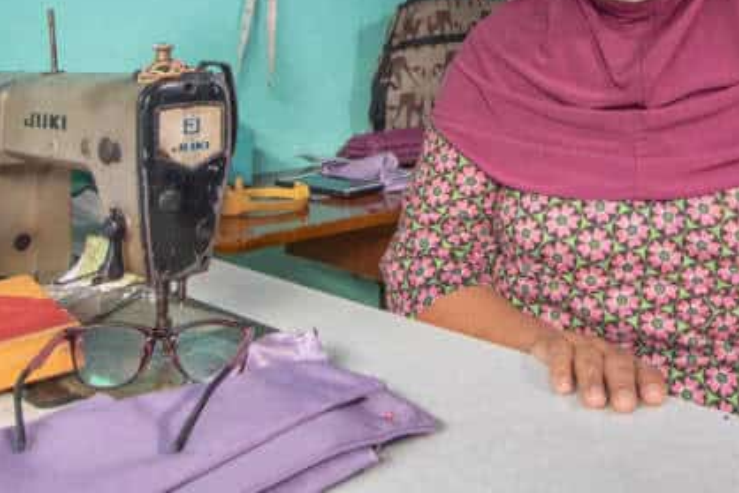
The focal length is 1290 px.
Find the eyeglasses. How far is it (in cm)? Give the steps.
Pixel: (135, 352)
Opposite edges: (11, 387), (251, 338)
Apparent size = √((251 - 11)² + (387 - 338)²) = 245 px
Real size ≈ 16.2 cm
Distance from the camera = focal length · real size / apparent size = 1290 · 16.2 / 245 = 85.3 cm
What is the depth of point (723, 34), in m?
1.10
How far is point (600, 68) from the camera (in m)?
1.12
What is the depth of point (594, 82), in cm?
111.8
